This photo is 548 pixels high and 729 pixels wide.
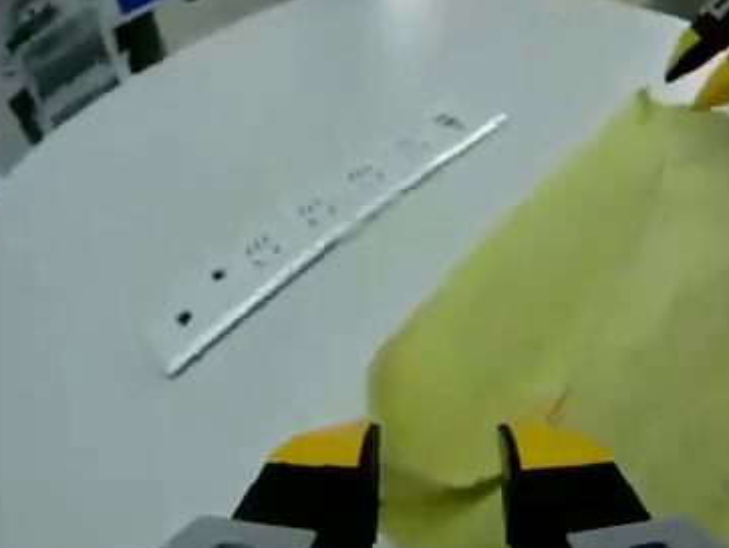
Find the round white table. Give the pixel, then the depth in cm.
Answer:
(79,375), 21.9 cm

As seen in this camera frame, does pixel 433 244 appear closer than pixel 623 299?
No

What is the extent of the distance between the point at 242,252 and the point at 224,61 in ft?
1.29

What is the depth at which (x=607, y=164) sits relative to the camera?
23.8cm

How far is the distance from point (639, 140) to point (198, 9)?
2023 millimetres

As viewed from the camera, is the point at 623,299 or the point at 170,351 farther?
the point at 170,351

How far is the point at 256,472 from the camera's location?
168mm

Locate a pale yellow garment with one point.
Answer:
[683, 295]

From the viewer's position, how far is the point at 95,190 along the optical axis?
1.181ft

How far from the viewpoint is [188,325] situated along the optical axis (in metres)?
0.23

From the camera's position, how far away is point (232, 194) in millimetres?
295

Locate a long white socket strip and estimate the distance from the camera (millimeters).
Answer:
[331, 234], 247 millimeters

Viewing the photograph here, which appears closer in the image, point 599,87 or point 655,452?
point 655,452

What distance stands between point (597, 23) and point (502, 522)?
1.783 ft

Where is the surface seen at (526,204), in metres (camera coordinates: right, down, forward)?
(0.093, -0.040, 0.232)

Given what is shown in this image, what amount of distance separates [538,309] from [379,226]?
0.10 meters

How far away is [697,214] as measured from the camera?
7.61 inches

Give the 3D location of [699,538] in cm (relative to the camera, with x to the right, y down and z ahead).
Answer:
(5.5, 4.9, 4.7)

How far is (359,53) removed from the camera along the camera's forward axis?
426 mm

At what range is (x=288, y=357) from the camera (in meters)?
0.20
